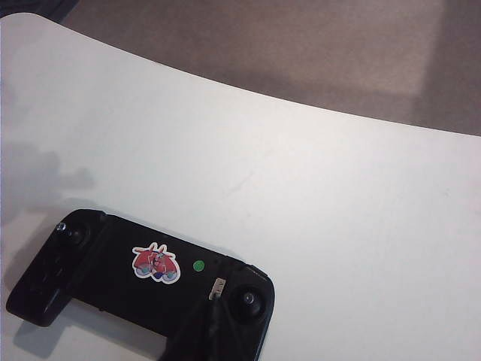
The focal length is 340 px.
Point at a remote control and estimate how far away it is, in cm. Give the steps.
Location: (136, 256)
Opposite edges: (36, 257), (266, 329)
Size in the image = √((266 − 36)² + (329 − 257)²) = 241 px
Actual size ≈ 20.8 cm
Distance from the camera = focal length × actual size / size in the image = 340 × 20.8 / 241 = 29.3 cm
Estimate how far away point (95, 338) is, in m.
0.310
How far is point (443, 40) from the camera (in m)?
1.288
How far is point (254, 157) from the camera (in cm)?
37.7
